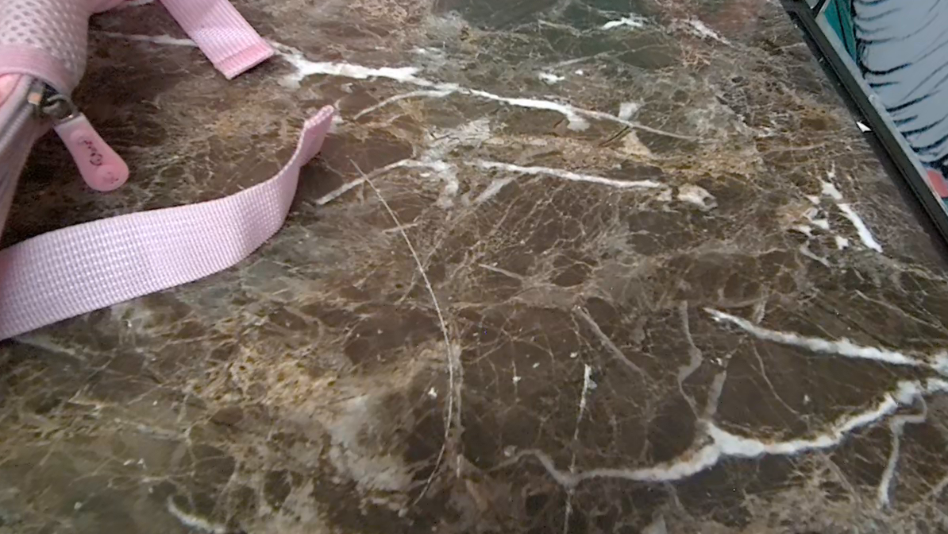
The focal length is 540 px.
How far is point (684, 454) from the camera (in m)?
0.17
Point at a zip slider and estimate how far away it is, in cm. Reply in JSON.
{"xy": [104, 171], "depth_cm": 19.4}
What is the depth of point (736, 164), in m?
0.25
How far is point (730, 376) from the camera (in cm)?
18.8
